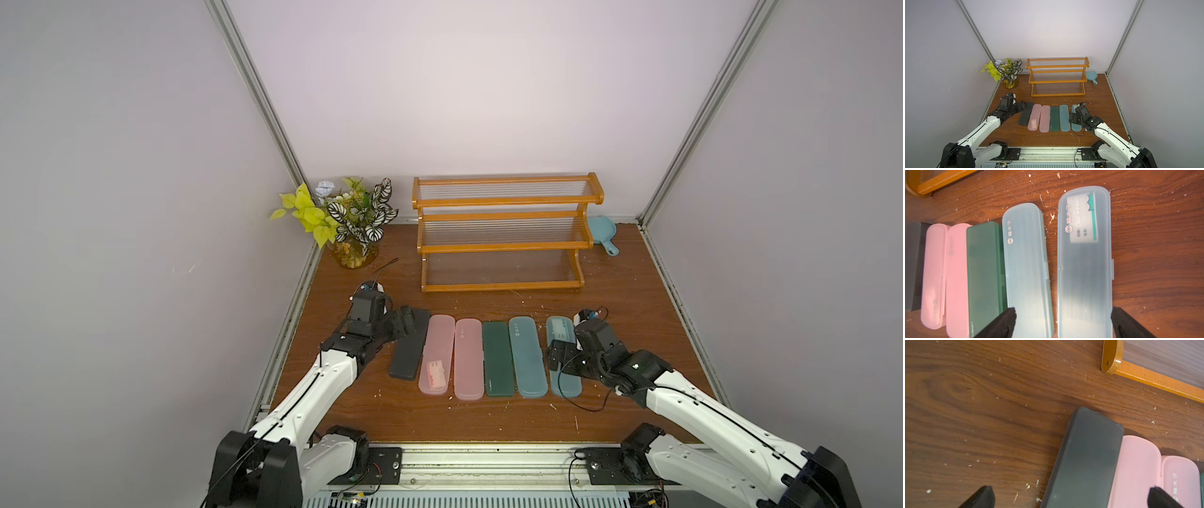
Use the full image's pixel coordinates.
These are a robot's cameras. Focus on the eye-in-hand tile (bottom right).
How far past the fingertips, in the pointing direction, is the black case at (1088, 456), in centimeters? 6.6
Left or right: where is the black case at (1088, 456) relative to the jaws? right
